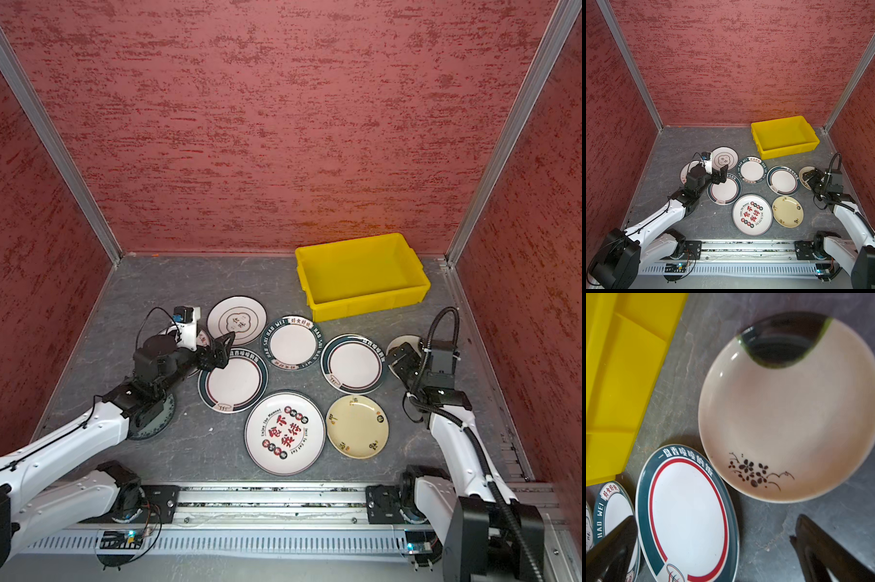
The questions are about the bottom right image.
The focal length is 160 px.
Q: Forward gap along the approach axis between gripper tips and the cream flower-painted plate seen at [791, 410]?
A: ~78mm
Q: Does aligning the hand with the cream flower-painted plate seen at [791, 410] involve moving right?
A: yes
